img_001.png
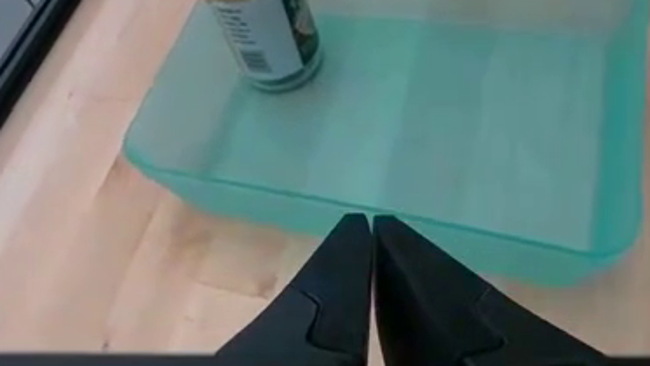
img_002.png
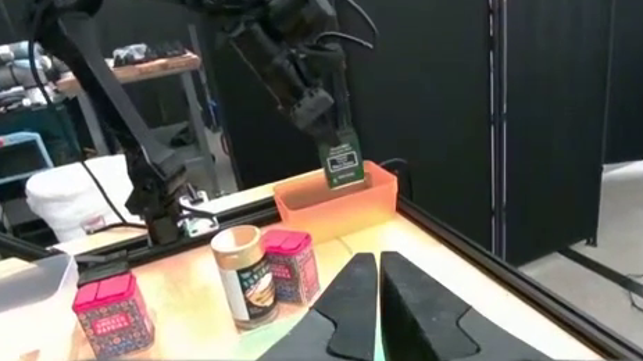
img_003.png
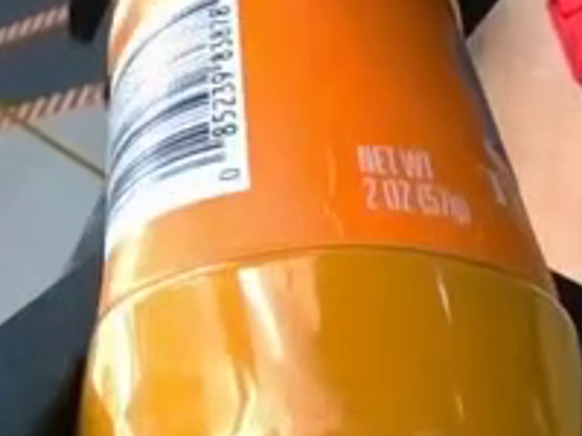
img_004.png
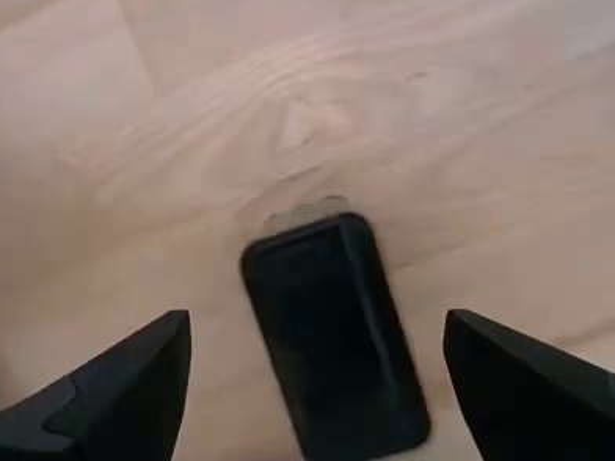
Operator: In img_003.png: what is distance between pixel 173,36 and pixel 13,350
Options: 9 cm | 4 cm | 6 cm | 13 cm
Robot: 4 cm
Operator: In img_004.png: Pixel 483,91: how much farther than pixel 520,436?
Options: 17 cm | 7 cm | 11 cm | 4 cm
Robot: 11 cm
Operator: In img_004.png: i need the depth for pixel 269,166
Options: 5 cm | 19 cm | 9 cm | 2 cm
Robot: 19 cm
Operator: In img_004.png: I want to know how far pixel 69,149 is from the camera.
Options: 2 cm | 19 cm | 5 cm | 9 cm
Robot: 19 cm
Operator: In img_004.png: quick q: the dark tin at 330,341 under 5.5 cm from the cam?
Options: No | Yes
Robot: No
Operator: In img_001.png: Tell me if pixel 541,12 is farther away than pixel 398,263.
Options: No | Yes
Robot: Yes
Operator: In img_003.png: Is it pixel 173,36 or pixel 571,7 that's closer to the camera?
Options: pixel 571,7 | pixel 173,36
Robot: pixel 173,36
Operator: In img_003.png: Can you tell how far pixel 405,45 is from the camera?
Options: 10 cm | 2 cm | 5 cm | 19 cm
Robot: 10 cm
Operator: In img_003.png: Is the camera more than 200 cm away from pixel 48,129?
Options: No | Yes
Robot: Yes
